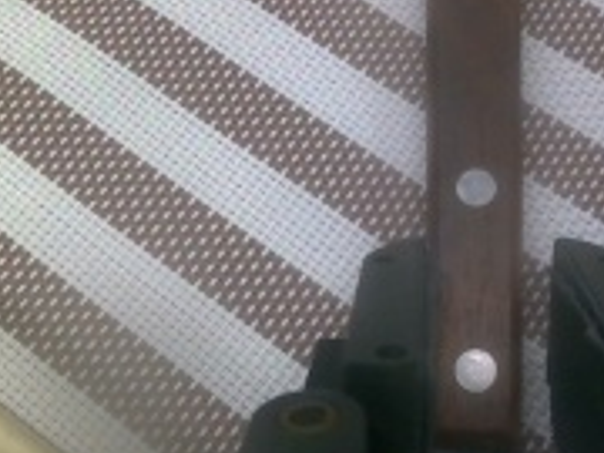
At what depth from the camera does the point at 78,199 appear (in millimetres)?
126

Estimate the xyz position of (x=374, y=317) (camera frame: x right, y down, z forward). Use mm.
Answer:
(8, 10, 78)

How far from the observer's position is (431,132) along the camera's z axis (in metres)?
0.095

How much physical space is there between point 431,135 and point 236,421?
5.1 centimetres

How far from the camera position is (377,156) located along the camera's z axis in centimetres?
12.0

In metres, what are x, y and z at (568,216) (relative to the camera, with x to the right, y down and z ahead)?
(0.043, -0.002, 0.112)

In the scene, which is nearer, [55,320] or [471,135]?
[471,135]

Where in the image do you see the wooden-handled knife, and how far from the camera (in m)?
[474,172], 0.091 m

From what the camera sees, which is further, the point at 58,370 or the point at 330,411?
the point at 58,370

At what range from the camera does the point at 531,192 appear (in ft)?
0.374

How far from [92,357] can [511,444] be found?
0.066 m

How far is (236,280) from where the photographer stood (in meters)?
0.118

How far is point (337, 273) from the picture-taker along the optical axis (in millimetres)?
115

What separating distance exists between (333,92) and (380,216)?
2.4cm

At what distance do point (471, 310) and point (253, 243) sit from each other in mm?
44

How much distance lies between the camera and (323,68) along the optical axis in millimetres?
127

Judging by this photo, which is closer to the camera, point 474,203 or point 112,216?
point 474,203

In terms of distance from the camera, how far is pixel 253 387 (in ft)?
0.367
